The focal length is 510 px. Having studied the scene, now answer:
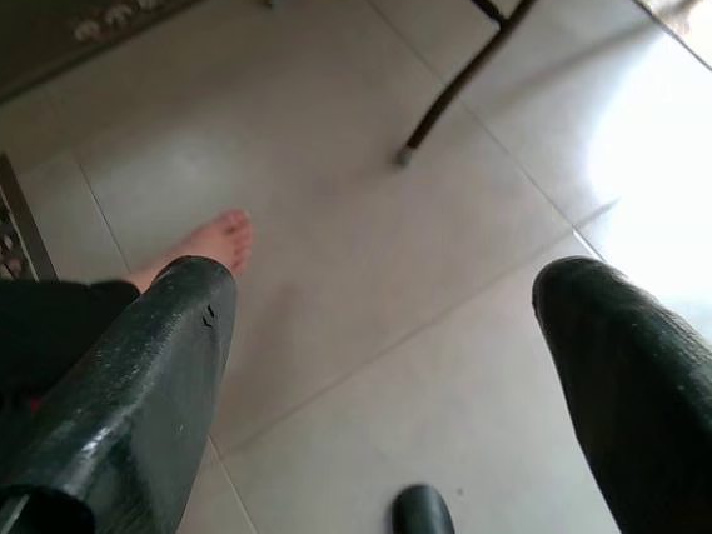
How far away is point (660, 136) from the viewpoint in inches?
29.99

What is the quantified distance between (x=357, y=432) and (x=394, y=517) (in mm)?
109

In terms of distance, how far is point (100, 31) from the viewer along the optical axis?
905 millimetres

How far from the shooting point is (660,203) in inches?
28.48

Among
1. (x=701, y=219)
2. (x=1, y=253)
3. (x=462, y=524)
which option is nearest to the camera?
(x=462, y=524)

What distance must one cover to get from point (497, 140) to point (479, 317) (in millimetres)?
285

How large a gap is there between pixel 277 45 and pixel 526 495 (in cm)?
79.4

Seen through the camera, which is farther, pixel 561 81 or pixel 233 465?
pixel 561 81

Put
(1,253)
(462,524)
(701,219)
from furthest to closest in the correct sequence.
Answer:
(1,253)
(701,219)
(462,524)

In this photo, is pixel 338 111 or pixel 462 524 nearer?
pixel 462 524

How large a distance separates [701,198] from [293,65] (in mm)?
670

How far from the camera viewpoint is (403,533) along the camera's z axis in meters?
0.597

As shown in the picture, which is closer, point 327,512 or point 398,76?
point 327,512

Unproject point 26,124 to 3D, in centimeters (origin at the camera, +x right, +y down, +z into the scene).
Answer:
(-57.1, -24.7, 86.3)

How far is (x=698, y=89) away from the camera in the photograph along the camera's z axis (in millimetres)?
786

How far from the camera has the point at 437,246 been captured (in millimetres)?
726

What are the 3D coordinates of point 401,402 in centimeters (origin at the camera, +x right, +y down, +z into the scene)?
(5.8, 17.6, 65.5)

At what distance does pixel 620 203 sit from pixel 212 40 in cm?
72.6

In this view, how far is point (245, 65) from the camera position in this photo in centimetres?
86.8

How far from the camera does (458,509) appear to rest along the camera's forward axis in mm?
608

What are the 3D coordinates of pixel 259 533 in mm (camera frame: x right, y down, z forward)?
(-119, 327, 616)

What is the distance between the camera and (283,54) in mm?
870

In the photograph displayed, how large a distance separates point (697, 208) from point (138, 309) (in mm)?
832
